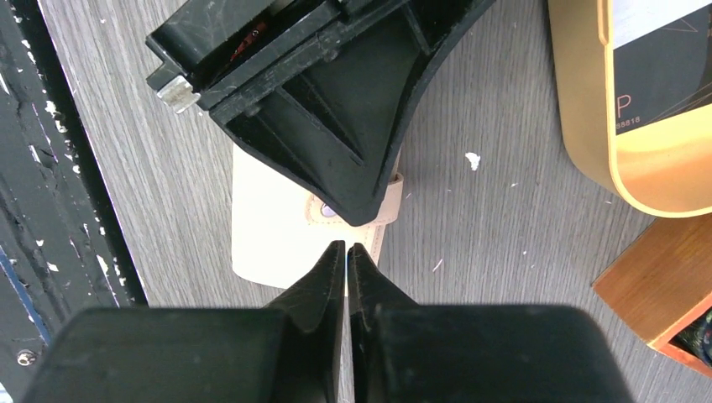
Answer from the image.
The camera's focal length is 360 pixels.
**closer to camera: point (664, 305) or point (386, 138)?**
Point (386, 138)

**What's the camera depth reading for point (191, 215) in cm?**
19.5 cm

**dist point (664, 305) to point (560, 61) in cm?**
13.2 cm

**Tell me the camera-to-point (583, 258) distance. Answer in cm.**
21.2 cm

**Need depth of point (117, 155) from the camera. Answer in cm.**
18.0 cm

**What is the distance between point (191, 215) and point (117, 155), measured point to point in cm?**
4.6 cm

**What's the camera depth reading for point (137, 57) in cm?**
16.1 cm

